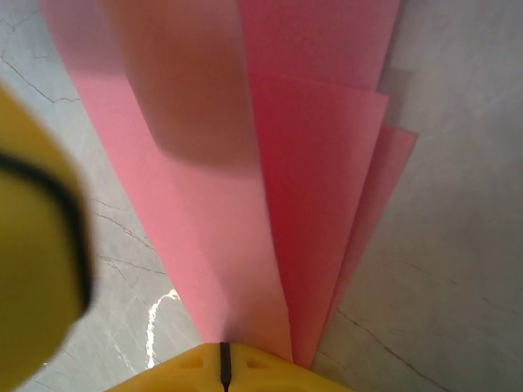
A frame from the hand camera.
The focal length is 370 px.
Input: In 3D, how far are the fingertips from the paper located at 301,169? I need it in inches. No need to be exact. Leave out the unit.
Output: 2
